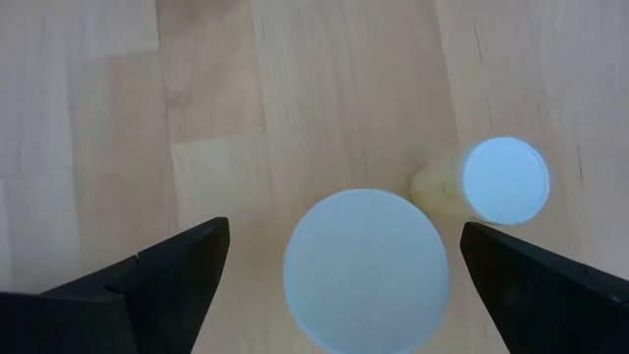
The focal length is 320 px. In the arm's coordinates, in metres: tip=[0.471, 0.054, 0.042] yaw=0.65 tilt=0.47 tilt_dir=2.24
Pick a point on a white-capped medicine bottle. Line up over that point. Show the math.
White-capped medicine bottle: at (366, 270)
Where the gripper would land: (346, 235)
Error right in the image ≈ 0.003 m
Error up in the image ≈ -0.007 m
Image right, in the arm's axes = (cos(yaw), sin(yaw)) = (cos(0.65), sin(0.65)) = (0.796, 0.605)
Image up, in the arm's axes = (-sin(yaw), cos(yaw)) = (-0.605, 0.796)
Move = error right · image right + error up · image up = 0.003 · (0.796, 0.605) + (-0.007) · (-0.605, 0.796) = (0.007, -0.004) m
New position = tip + move = (0.471, 0.054) + (0.007, -0.004) = (0.478, 0.050) m
Distance to move = √(0.007² + (-0.004)²) = 0.008 m
Lined up before the move (within 0.02 m)? 0.008 < 0.02, so yes
